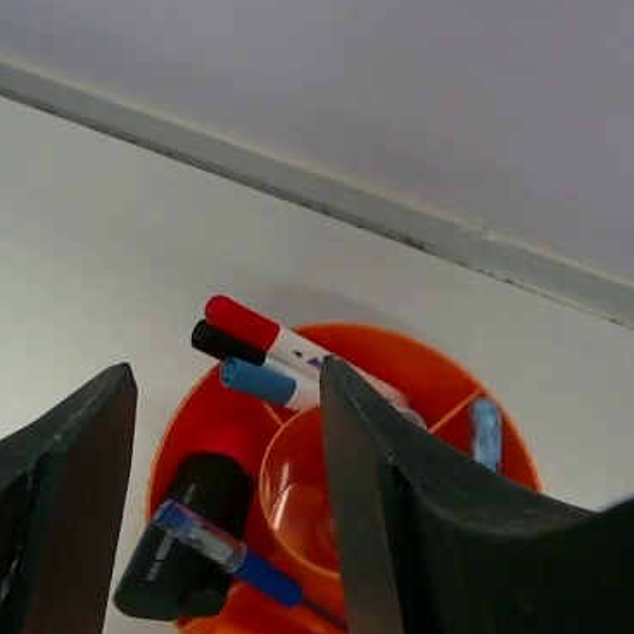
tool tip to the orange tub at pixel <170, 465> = 12.9 cm
